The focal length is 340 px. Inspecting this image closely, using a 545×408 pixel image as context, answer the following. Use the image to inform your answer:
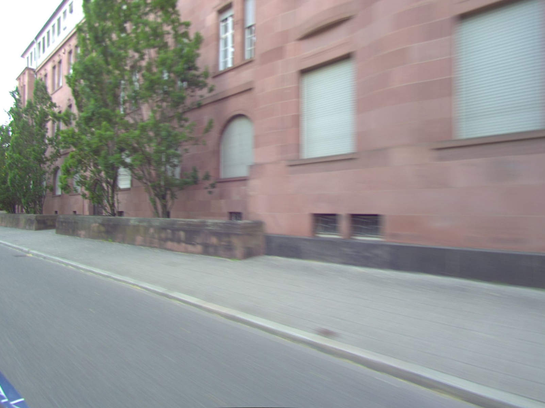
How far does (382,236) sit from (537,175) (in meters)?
2.87

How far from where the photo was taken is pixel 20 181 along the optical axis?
23.3 meters

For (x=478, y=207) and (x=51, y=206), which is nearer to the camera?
(x=478, y=207)

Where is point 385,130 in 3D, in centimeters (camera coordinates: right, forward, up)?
(233, 710, 149)

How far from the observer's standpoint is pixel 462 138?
6502 millimetres

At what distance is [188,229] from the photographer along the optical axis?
397 inches

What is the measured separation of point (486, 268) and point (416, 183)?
6.08ft

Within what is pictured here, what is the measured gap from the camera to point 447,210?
6.29 meters

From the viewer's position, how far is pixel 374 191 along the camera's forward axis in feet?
23.7

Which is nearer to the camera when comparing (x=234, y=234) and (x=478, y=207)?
(x=478, y=207)

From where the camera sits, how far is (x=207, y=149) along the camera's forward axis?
14.3 meters

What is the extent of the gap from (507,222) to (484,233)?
361 millimetres

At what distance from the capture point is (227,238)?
29.0 ft

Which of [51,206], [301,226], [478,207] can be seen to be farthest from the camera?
[51,206]

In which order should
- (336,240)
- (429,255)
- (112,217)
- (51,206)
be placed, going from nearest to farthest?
(429,255) → (336,240) → (112,217) → (51,206)

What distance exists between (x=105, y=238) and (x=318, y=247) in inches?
401

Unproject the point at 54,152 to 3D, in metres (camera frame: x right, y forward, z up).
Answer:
(-18.94, 28.72, 4.33)

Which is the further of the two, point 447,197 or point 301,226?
point 301,226

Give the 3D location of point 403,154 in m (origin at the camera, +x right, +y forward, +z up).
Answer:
(2.57, 6.80, 0.94)

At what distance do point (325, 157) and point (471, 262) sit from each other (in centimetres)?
358

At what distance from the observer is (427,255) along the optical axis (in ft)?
21.1

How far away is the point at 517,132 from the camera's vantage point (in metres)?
5.71

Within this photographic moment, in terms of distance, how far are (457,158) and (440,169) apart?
0.32 meters
